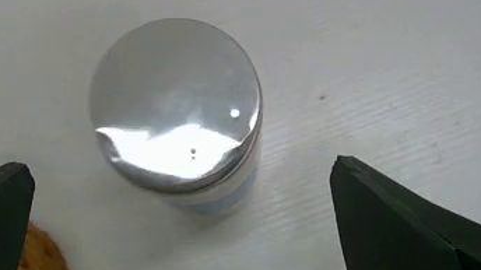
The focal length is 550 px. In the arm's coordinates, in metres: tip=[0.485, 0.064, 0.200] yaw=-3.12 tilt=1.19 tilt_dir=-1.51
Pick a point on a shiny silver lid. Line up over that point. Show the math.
Shiny silver lid: pixel (176, 104)
Where the gripper would land: (191, 187)
Offset right in the picture ~ -0.004 m
Offset up in the picture ~ 0.027 m
Picture right, in the arm's axes = (cos(yaw), sin(yaw)) = (cos(-3.12), sin(-3.12)) = (-1.000, -0.022)
Picture up, in the arm's axes = (-sin(yaw), cos(yaw)) = (0.022, -1.000)
Move = offset right * picture right + offset up * picture up = -0.004 * (-1.000, -0.022) + 0.027 * (0.022, -1.000) = (0.005, -0.027) m
Target = tip + move = (0.485, 0.064) + (0.005, -0.027) = (0.490, 0.037) m
Distance to move = sqrt(0.005**2 + (-0.027)**2) = 0.027 m
Lined up before moving (within 0.02 m)? 0.027 >= 0.02, so no
